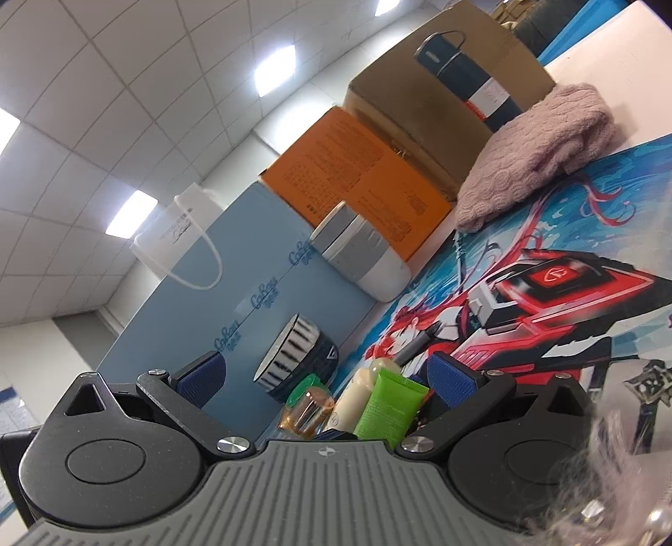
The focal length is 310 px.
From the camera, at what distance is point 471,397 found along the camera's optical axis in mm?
74

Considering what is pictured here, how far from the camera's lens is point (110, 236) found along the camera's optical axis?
113.91 inches

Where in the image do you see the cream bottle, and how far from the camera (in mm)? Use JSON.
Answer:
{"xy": [355, 399], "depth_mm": 226}

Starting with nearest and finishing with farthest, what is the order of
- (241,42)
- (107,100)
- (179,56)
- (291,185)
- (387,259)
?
(387,259) < (291,185) < (107,100) < (179,56) < (241,42)

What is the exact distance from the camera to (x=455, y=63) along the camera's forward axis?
13.39 inches

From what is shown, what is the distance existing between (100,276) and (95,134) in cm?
218.7

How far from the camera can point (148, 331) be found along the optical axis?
16.99 inches

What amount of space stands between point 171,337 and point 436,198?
0.499 meters

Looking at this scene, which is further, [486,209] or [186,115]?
[186,115]

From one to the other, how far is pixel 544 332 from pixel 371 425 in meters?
0.113

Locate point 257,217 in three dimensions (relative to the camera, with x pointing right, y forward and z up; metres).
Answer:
(-0.102, 0.473, 0.095)

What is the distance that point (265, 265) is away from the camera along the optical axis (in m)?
0.469

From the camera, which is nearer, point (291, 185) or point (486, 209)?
point (486, 209)

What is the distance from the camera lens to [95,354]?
9.639ft

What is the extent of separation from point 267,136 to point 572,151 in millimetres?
4347

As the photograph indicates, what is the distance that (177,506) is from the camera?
3.7 cm

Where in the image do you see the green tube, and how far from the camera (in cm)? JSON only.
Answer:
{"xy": [391, 412], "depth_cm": 14.5}

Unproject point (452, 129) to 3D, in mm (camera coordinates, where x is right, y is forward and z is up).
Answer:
(217, 454, 252)

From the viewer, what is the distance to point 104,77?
52.85 inches
